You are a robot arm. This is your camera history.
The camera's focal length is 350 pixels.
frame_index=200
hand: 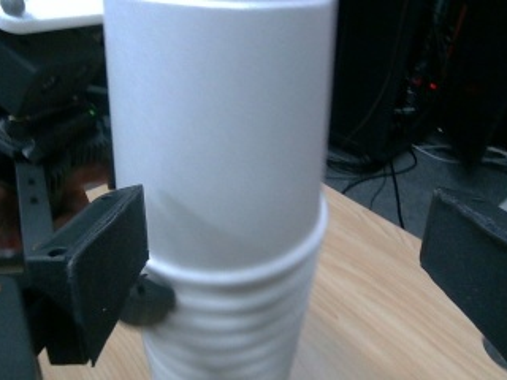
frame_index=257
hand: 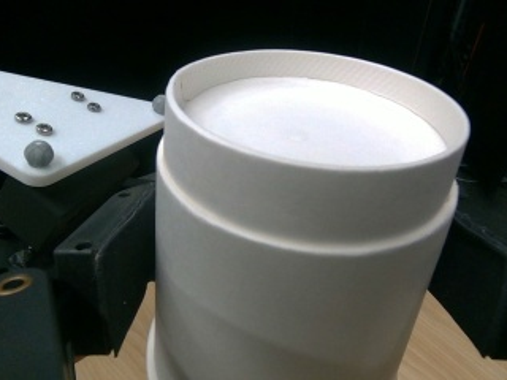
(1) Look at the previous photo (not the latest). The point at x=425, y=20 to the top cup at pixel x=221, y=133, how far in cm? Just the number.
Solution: 213.9
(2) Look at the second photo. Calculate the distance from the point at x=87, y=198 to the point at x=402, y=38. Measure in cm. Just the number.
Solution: 155.9
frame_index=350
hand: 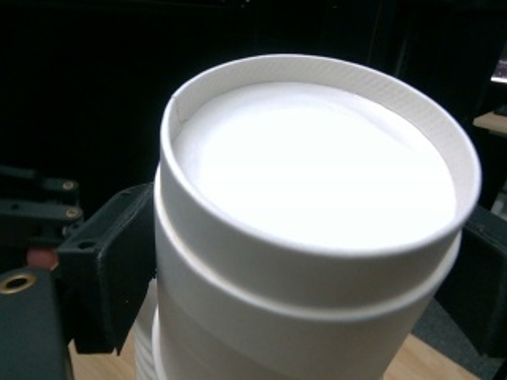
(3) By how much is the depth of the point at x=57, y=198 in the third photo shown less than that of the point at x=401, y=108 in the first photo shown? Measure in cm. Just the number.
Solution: 160.9
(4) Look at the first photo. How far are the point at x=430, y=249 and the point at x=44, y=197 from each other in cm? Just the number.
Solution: 13.4
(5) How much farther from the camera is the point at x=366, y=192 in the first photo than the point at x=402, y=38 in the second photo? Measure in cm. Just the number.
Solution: 26.2
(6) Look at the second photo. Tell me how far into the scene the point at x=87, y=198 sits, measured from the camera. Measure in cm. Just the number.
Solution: 11.9
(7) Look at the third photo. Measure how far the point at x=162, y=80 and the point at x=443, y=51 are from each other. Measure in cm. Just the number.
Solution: 137.8
